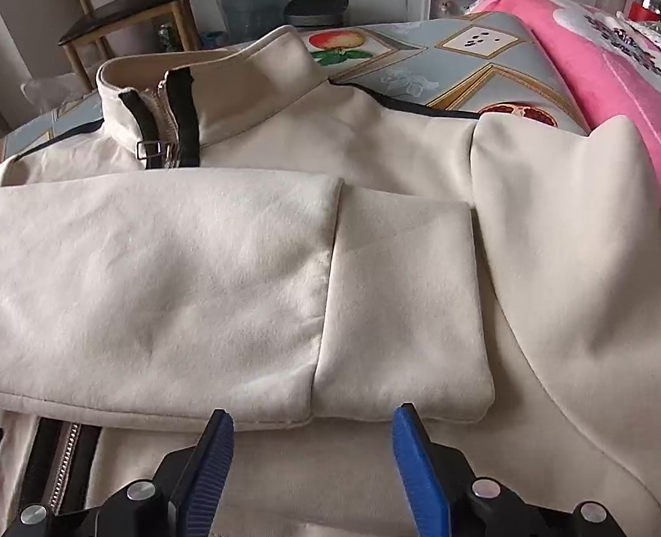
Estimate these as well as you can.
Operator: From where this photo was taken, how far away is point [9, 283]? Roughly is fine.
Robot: 0.19 metres
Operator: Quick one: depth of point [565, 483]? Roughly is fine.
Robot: 0.11 metres
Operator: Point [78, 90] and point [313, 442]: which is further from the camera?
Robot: point [78, 90]
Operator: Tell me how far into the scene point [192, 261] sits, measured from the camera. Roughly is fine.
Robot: 0.19 metres
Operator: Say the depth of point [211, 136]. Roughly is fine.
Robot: 0.24 metres
